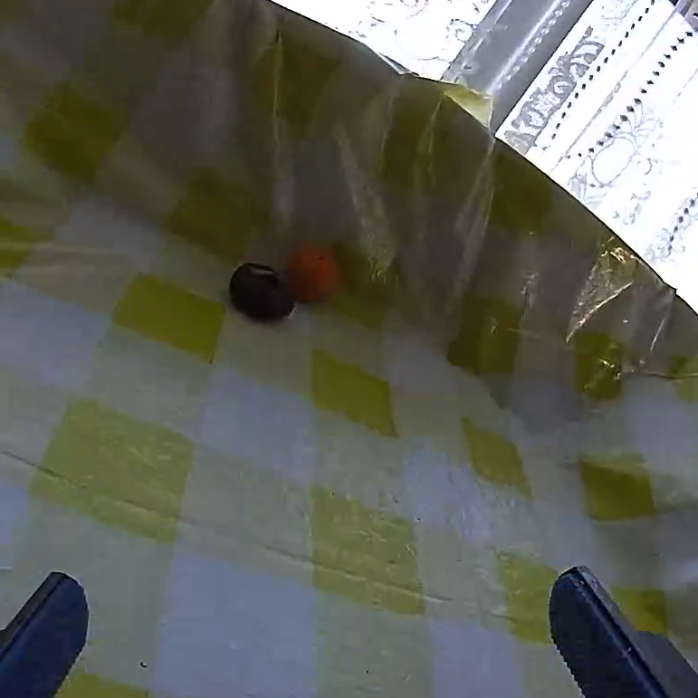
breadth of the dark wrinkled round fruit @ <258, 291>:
0.037 metres
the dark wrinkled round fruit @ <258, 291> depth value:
0.324 metres
